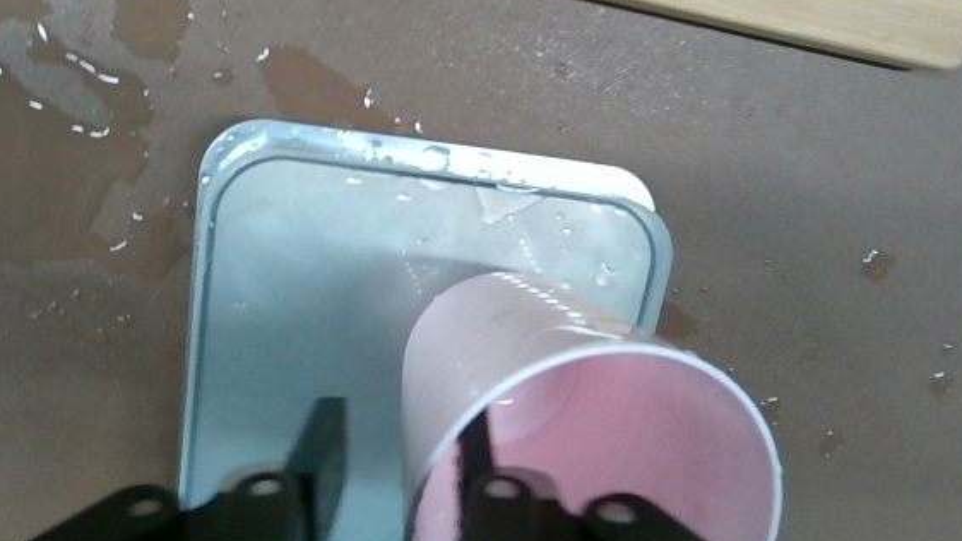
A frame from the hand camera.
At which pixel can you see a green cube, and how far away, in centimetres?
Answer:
no green cube visible
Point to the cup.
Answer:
(584, 452)
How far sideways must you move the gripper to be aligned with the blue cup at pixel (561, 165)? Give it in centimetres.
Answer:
can't see any blue cup
